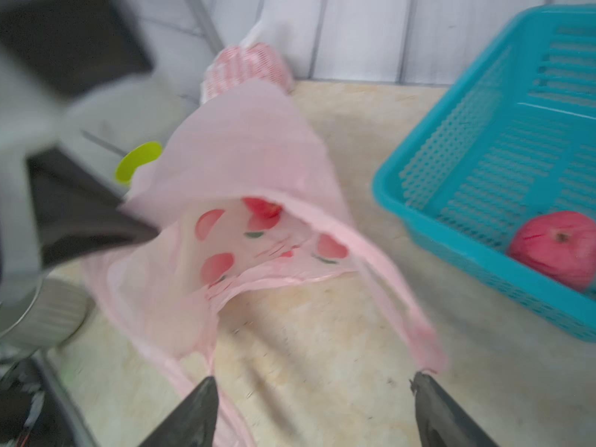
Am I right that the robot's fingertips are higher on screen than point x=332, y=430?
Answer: Yes
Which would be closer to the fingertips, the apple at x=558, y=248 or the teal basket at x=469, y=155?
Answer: The apple
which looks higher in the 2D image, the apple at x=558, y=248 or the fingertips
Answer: The apple at x=558, y=248
